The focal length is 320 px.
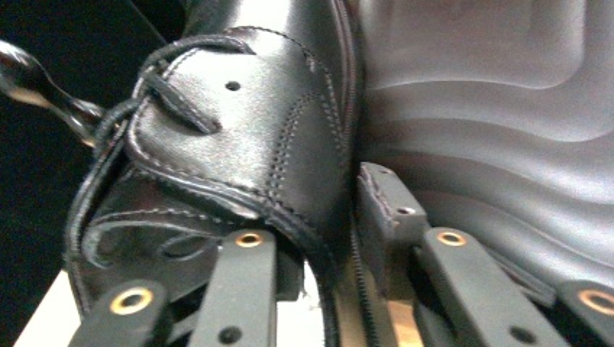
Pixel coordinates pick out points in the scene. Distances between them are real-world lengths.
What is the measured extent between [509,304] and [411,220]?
27 mm

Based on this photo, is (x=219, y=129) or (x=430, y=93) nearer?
(x=219, y=129)

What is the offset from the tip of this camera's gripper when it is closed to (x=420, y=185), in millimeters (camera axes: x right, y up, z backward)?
(53, 0, -57)

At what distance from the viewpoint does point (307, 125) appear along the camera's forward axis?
9.0cm

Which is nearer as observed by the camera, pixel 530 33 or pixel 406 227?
pixel 406 227

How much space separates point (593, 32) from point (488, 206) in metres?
0.086

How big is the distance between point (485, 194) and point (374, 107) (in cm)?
7.3

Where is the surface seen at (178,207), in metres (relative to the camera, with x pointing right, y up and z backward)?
(-0.030, -0.008, -0.075)

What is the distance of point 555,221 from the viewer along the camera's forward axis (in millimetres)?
139

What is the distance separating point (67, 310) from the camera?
1.118ft

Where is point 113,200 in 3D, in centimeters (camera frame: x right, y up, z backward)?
(-4.8, -0.7, -7.8)

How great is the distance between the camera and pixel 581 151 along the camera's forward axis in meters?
0.137

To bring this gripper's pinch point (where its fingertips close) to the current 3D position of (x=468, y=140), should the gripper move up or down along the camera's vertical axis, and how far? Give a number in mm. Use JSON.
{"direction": "up", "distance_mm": 23}

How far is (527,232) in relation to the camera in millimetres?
144

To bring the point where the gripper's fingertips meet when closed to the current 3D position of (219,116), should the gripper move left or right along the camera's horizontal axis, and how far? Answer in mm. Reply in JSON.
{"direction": "left", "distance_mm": 32}

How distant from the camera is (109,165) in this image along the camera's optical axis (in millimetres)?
82

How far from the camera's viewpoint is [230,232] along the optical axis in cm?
7.4

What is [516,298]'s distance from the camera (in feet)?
0.175

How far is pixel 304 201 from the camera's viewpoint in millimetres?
78

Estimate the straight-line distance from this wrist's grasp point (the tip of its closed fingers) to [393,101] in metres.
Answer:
0.086

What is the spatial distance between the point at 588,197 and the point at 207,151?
157 mm

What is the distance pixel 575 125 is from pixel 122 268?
0.184 metres

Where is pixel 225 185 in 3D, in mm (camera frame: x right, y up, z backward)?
(-19, -3, -72)

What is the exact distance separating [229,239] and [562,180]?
0.149 meters

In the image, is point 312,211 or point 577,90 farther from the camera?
point 577,90
